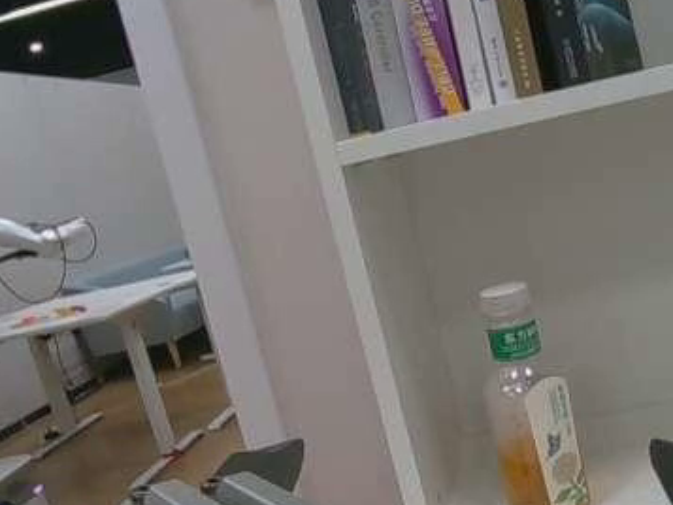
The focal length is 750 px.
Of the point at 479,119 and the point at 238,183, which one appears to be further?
the point at 238,183

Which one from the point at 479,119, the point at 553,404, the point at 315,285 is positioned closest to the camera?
the point at 479,119

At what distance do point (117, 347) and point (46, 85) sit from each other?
1.817 m

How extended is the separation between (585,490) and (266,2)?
0.570m

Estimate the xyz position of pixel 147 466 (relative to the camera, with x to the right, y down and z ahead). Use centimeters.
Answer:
(-79.9, 92.2, 327.5)

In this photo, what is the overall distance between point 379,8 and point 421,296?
0.937 ft

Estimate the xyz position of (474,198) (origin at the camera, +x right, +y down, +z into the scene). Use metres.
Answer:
(0.144, -0.056, 0.762)

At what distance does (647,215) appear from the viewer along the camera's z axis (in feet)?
2.360

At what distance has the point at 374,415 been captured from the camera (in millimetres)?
838

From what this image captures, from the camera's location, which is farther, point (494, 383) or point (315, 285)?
point (315, 285)

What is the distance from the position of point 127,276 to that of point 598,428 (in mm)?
5015

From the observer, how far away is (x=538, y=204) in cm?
74.7

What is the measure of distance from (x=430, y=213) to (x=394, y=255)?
12.6 cm

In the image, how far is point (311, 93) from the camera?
0.544 metres

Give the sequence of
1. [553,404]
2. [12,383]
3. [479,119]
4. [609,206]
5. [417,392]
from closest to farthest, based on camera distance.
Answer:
[479,119], [553,404], [417,392], [609,206], [12,383]

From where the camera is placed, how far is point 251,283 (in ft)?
2.785

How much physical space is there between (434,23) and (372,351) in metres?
0.260

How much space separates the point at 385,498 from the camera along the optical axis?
0.849 meters

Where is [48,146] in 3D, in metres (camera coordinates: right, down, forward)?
(-1.896, -0.704, 5.258)

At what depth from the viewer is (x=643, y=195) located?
0.717 meters

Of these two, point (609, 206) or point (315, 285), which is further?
point (315, 285)

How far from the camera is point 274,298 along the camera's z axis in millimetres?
845

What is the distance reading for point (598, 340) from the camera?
753 mm
